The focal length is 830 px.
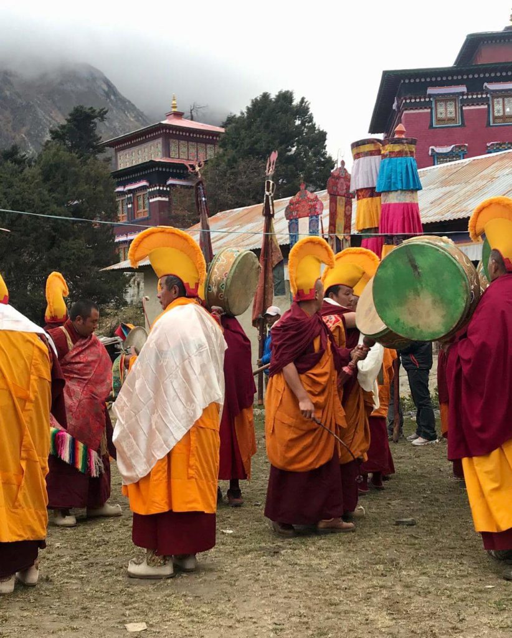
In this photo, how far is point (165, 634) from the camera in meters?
3.86

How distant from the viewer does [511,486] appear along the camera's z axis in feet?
14.9

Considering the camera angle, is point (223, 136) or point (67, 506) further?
point (223, 136)

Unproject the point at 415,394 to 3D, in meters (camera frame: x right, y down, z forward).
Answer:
(1.89, 0.90, 9.89)

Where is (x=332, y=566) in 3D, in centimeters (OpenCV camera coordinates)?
(45, 146, 494)

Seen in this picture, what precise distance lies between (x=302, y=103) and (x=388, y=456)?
32.2 metres

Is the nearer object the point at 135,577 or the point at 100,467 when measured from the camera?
the point at 135,577

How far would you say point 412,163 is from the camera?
9906 mm

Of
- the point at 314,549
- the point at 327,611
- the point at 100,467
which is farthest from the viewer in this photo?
the point at 100,467

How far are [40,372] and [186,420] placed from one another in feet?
2.77

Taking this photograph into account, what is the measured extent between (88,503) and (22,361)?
2.29m

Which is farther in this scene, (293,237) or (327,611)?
(293,237)

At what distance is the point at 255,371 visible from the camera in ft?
25.4

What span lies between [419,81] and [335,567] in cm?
2616

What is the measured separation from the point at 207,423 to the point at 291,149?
108 ft

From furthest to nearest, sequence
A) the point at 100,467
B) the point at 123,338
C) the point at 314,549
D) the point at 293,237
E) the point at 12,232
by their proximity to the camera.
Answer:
the point at 12,232 > the point at 293,237 > the point at 123,338 > the point at 100,467 > the point at 314,549

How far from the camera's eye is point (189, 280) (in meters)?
5.01

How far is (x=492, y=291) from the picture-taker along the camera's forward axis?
470 centimetres

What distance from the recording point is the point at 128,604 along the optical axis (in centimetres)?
431

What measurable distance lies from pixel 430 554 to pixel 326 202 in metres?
14.5

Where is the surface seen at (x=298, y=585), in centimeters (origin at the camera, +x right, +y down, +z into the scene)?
(23, 146, 458)

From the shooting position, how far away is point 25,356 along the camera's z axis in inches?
178

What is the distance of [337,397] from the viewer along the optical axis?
5828 mm
